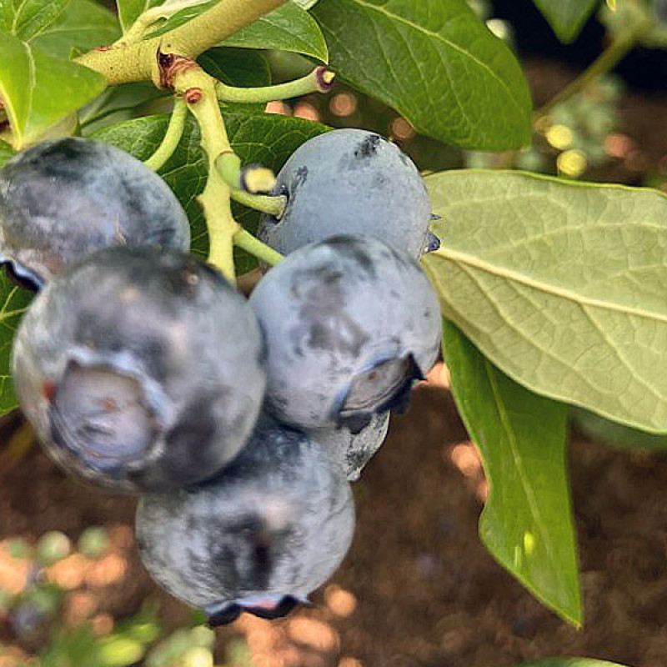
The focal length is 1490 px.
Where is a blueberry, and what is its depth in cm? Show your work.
Pixel: (140, 368)
Edges: (22, 323), (258, 413)
Size in the image = sqrt((258 - 22)^2 + (413 - 323)^2) = 253 px
Real size: about 1.6 cm
Depth = focal length * real size / size in the image = 1490 * 1.6 / 253 = 9.4 cm
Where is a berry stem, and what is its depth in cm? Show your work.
Pixel: (213, 152)
Edges: (193, 63), (232, 282)
Size in the image = sqrt((232 - 193)^2 + (282 - 63)^2) = 222 px
Real size: about 1.6 cm
Depth = focal length * real size / size in the image = 1490 * 1.6 / 222 = 10.7 cm
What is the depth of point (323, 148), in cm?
11.5
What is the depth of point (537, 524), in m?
0.161
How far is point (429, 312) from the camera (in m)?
0.103
